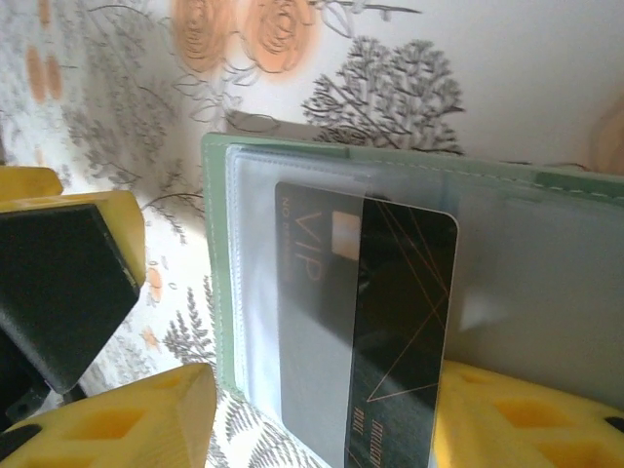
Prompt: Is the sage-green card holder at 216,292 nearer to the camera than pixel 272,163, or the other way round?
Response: pixel 272,163

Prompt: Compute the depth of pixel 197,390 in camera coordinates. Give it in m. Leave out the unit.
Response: 0.081

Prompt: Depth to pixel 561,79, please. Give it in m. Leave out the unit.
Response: 0.068

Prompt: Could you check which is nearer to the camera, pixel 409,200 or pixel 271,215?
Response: pixel 409,200

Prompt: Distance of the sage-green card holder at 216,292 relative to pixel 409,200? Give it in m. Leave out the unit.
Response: 0.096

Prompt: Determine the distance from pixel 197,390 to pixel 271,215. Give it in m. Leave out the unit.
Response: 0.054

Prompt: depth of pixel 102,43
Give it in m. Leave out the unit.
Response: 0.189

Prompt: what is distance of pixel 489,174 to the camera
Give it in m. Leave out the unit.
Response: 0.076

